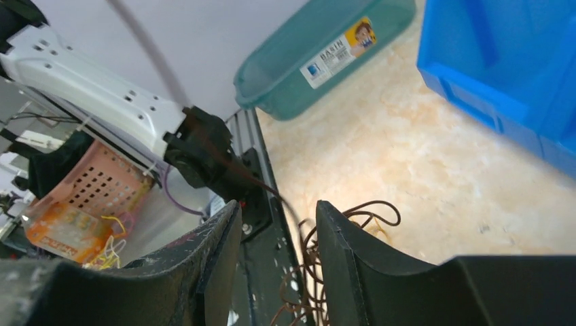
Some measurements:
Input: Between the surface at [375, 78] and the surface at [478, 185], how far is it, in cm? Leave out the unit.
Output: 24.7
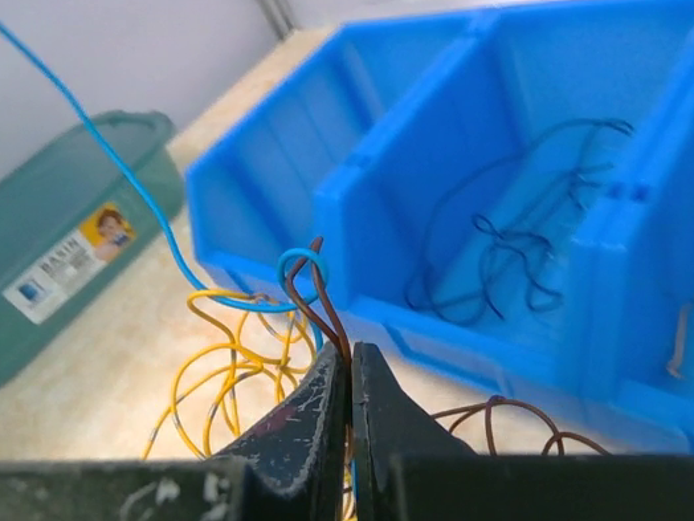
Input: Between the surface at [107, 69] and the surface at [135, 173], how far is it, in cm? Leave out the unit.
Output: 28.5
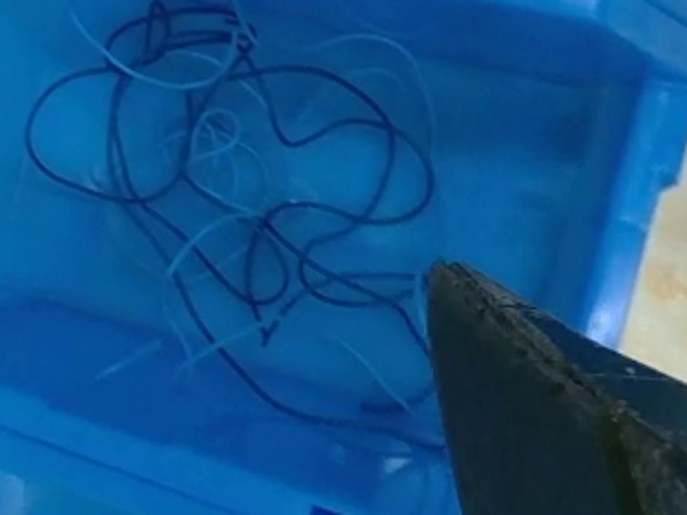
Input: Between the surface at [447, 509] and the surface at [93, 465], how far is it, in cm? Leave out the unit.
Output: 9.5
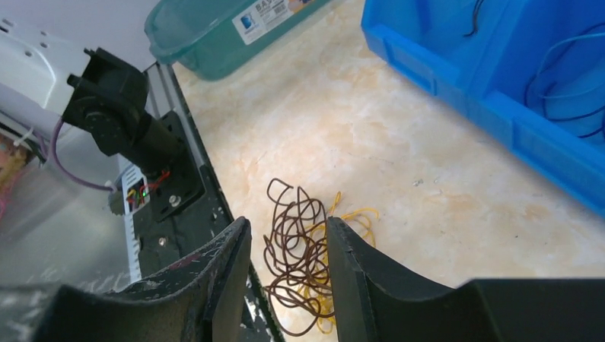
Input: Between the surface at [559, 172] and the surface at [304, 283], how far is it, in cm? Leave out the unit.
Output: 20.0
